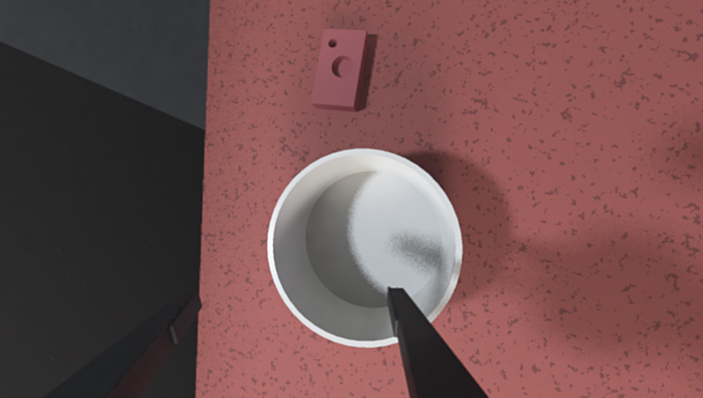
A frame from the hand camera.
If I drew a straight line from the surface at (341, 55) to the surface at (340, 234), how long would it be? Around 14.6 centimetres
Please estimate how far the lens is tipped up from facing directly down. Around 12 deg
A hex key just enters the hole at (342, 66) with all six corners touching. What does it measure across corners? Around 1.8 centimetres
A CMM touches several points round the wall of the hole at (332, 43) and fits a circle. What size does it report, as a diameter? Around 0.8 centimetres
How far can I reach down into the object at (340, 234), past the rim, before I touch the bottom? Around 5.6 centimetres
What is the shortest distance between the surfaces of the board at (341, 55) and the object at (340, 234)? Around 4.8 centimetres
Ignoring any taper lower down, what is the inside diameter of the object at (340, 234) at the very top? Around 11.1 centimetres
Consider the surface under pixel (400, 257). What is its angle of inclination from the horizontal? Around 0 deg
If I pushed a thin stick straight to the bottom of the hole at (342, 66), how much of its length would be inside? Around 0.6 centimetres
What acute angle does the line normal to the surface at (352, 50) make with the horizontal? Around 90 deg
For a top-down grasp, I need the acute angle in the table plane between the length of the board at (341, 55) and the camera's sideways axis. Around 80 deg
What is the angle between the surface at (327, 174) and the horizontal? Around 89 deg
